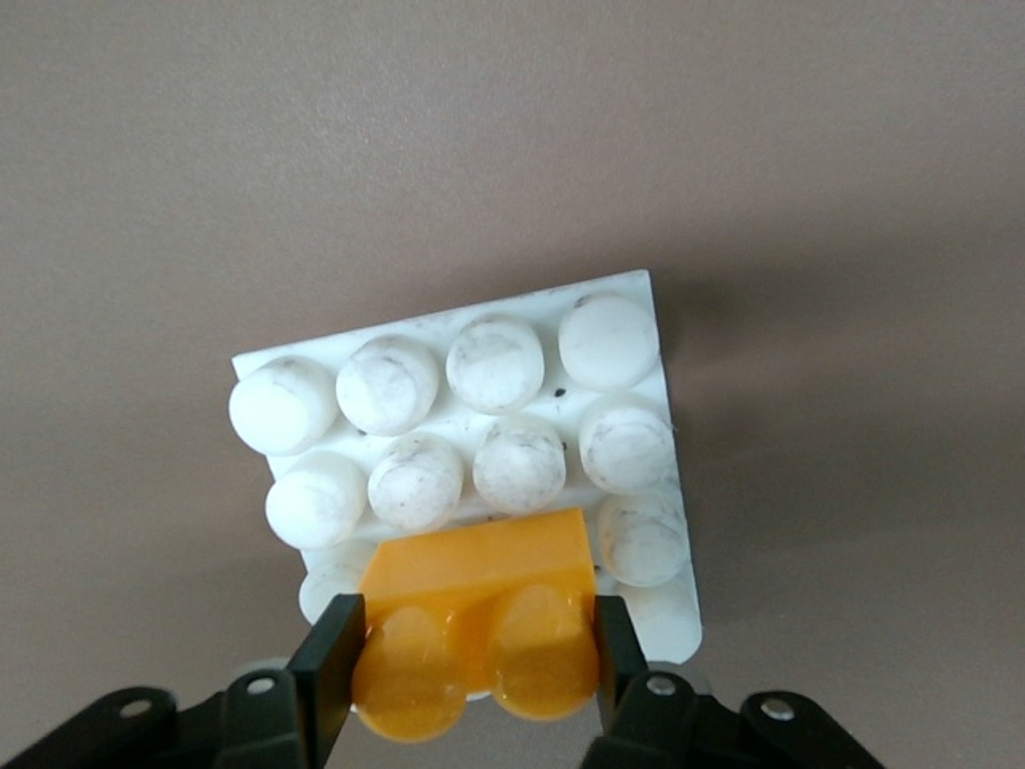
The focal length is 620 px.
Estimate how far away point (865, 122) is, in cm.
17.2
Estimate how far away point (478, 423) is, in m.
0.189
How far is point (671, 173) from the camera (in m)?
0.177
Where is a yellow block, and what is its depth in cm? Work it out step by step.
Location: (482, 607)
Opposite edges: (365, 646), (591, 609)
Span in the image = √((591 - 365)² + (646 - 609)²) = 229 px
True span ≈ 5.4 cm
Distance = focal length · true span / span in the image = 620 · 5.4 / 229 = 14.6 cm
